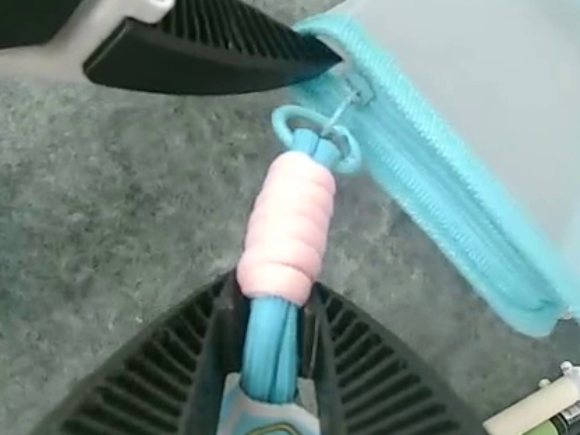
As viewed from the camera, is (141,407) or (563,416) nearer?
(141,407)

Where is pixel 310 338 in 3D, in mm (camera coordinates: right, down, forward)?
(4, 24, 124)

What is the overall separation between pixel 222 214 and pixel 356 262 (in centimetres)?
6.4

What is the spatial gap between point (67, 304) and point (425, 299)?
155mm

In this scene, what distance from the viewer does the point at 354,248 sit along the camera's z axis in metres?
0.286

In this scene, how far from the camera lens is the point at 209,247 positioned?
27.6 cm

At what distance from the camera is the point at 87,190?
0.274m

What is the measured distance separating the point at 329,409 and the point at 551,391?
21.9 cm

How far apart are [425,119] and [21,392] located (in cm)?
18.8

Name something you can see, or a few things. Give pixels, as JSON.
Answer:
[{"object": "pouch", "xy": [485, 98]}]

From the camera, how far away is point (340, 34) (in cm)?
18.4

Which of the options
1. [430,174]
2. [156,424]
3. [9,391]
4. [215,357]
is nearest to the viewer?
[156,424]

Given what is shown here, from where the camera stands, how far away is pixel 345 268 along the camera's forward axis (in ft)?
0.929

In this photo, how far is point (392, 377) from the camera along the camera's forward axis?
10.3 cm

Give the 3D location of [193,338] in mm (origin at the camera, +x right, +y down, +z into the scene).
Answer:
(-17, 21, 112)

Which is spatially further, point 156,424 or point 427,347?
point 427,347

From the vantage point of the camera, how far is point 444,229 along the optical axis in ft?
0.681

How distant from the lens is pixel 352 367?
106mm
